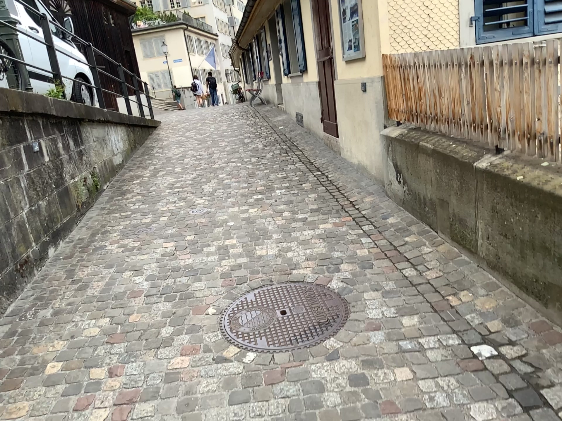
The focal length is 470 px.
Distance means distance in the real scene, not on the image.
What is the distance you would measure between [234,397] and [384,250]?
171 cm

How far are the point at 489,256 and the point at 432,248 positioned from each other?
1.93ft

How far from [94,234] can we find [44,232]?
53cm

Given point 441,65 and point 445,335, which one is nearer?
point 445,335

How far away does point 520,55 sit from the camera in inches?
87.7

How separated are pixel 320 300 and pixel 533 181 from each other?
4.29 ft

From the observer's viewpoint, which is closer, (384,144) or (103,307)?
(103,307)

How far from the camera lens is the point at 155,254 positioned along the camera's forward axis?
375cm

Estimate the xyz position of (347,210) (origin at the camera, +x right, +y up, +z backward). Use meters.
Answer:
(0.64, 0.00, -4.23)

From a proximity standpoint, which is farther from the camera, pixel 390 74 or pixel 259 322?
pixel 390 74

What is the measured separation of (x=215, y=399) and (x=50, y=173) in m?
3.07

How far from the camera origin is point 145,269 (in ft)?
11.4

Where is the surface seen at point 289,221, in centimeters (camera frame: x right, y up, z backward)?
(12, -10, -416)

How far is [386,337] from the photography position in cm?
238

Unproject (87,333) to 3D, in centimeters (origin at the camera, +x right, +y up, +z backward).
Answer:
(-109, -71, -270)

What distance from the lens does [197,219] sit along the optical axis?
4.47m

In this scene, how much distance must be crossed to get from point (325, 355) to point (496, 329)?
87 cm

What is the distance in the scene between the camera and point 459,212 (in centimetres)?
291

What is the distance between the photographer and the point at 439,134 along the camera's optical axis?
320 cm

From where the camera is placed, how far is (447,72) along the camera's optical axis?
292 cm

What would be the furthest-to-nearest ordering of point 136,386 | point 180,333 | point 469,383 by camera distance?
point 180,333, point 136,386, point 469,383

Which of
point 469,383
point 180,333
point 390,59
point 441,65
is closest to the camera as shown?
point 469,383

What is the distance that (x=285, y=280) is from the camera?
3102 mm
